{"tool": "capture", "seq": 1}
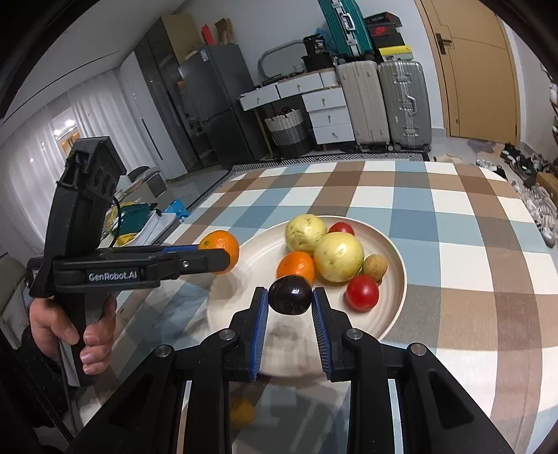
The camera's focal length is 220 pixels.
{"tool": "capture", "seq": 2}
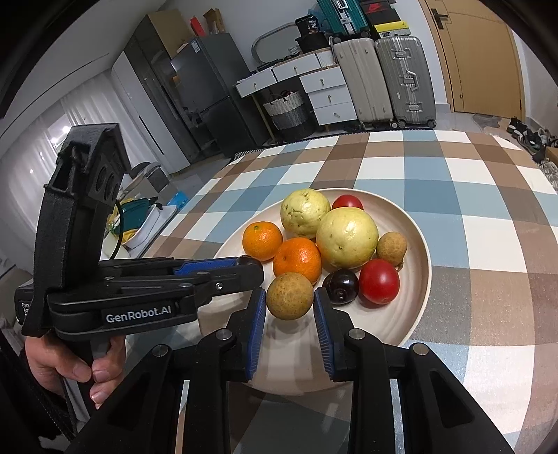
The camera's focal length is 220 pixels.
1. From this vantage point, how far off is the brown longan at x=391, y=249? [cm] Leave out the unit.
15.1
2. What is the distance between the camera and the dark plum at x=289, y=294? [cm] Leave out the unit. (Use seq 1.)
12.0
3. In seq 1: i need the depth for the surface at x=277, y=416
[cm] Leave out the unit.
13.3
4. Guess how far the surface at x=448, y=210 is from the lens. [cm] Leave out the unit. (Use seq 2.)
17.8
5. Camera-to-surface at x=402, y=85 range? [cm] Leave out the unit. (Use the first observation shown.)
109.7
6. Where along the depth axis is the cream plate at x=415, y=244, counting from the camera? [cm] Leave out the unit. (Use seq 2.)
14.9
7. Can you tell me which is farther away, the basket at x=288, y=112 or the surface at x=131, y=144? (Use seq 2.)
surface at x=131, y=144
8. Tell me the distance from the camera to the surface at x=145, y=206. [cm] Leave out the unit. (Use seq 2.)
75.8
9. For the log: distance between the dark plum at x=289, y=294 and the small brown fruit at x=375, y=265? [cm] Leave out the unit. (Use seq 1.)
10.9
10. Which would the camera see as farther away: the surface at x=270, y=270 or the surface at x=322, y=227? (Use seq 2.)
surface at x=270, y=270
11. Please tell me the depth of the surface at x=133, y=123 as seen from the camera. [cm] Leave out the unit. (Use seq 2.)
241.7
